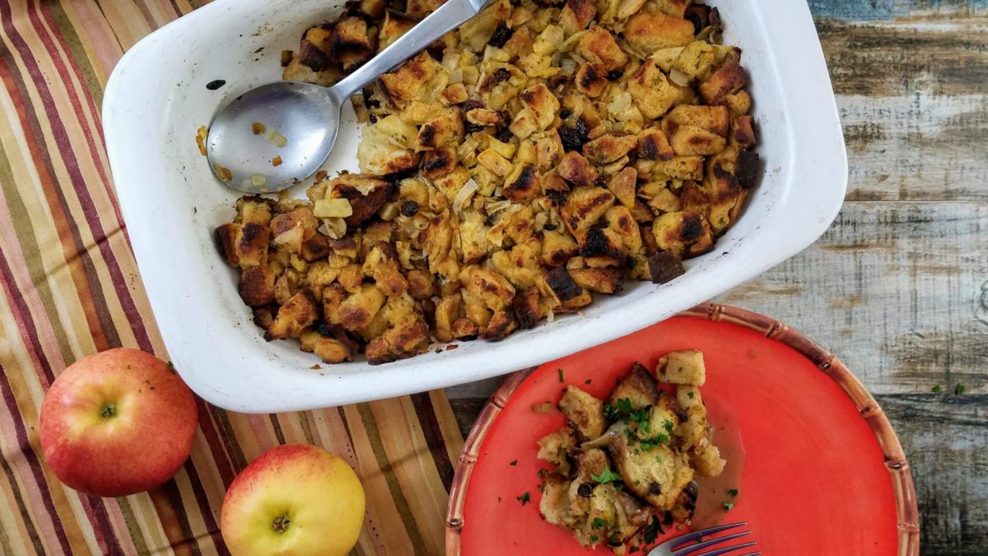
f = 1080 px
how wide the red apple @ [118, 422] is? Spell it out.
seven centimetres
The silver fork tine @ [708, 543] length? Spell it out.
four centimetres
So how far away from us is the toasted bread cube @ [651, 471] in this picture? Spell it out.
fifty-five centimetres
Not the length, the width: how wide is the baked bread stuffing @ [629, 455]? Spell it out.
nine centimetres
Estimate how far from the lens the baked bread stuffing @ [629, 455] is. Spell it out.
fifty-five centimetres
